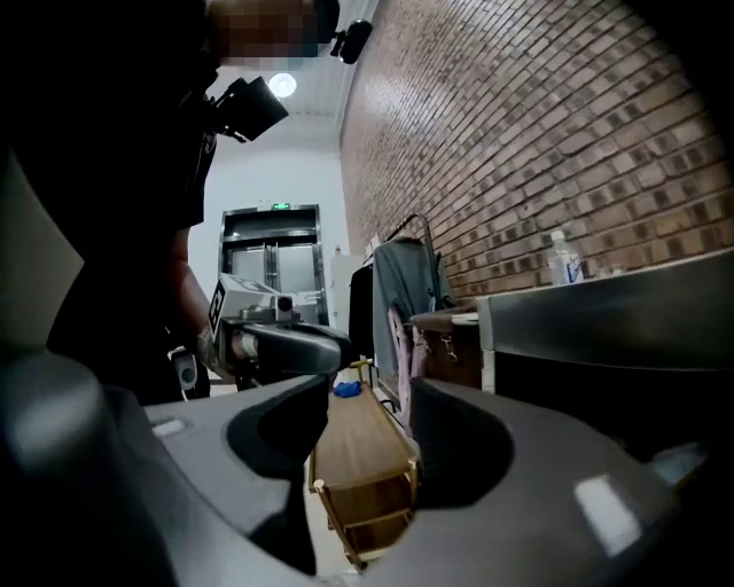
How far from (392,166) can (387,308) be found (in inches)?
52.80

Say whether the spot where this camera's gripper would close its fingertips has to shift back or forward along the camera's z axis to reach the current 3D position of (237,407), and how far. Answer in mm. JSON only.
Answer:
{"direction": "back", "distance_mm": 63}

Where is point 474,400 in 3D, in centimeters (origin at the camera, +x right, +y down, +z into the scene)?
(4.2, 4.2, 5.7)

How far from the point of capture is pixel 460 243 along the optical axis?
79.3cm

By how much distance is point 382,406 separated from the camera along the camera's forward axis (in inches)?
26.97

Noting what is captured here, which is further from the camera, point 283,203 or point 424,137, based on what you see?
point 283,203

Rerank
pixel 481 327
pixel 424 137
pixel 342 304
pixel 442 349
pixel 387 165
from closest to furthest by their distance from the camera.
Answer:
pixel 481 327
pixel 442 349
pixel 424 137
pixel 387 165
pixel 342 304

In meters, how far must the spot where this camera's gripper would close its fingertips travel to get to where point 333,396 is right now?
0.901

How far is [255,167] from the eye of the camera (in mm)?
2831

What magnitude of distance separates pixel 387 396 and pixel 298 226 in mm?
3202

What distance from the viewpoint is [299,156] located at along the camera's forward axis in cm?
309.8

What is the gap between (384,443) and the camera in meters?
0.455

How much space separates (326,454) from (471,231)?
104.4cm

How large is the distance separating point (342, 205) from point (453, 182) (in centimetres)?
295.6

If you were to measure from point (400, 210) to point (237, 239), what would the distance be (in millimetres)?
3094

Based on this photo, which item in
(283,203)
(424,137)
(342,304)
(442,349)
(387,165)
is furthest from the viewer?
(283,203)

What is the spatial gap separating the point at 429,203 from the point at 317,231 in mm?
2619

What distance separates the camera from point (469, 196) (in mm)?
684

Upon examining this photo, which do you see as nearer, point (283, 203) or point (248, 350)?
point (248, 350)

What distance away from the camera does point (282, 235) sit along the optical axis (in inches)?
116.00

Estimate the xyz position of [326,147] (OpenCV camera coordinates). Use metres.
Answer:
(-1.014, -3.424, 3.270)

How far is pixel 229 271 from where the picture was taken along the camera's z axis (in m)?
2.786

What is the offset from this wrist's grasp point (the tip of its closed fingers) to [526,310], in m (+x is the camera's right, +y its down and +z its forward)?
(0.188, -0.035, 0.054)

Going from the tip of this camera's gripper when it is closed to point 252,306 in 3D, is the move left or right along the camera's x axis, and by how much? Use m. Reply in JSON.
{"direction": "left", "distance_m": 0.124}

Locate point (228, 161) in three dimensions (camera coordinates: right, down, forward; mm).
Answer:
(-3162, -2995, 2670)

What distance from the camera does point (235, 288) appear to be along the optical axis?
0.530 ft

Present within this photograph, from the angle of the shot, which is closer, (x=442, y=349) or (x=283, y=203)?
(x=442, y=349)
